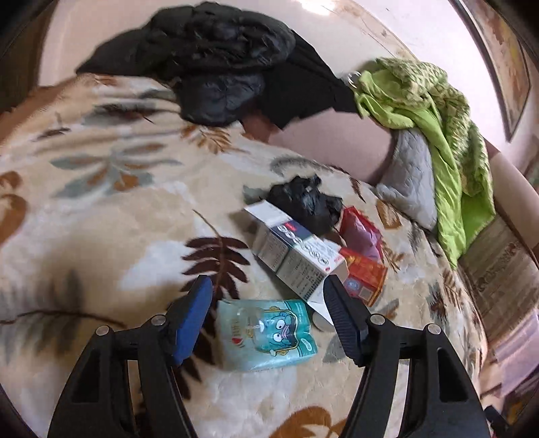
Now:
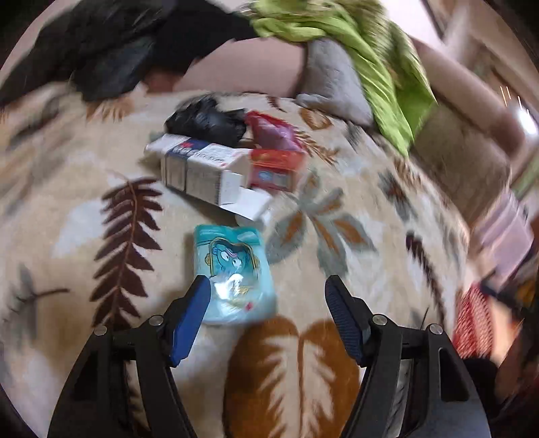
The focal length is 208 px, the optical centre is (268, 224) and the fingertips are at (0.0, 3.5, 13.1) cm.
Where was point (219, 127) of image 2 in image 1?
[320, 215]
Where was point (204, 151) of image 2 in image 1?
[308, 243]
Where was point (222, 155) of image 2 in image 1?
[325, 256]
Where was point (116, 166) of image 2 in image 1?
[206, 211]
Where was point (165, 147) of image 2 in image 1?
[268, 219]
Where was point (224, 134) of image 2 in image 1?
[321, 221]
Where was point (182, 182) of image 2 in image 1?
[276, 263]
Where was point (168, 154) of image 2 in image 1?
[272, 231]
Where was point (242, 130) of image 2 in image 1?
[335, 221]
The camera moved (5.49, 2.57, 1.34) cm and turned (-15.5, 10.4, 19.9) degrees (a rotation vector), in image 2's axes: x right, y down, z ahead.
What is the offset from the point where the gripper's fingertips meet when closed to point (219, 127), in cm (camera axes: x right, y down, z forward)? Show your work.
Match in image 1: (320, 215)
Lens distortion: too large to triangulate
Depth by eye: about 21.2 cm
Right of the camera: about -5.5 cm
Down from the camera: about -10.9 cm
Offset = (right, down, depth) - fingertips = (-5.5, -10.9, 21.2) - (0.0, 3.5, 13.1) = (-5.5, -14.4, 8.1) cm
Between the fingers? no
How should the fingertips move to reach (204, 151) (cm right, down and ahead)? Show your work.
Match in image 1: (308, 243)
Lens distortion: too large to triangulate
Depth by eye: about 17.0 cm
Right of the camera: about -5.7 cm
Down from the camera: about -6.5 cm
Offset = (right, down, depth) - fingertips = (-5.7, -6.5, 17.0) - (0.0, 3.5, 13.1) = (-5.7, -10.0, 3.9) cm
Between the fingers? no
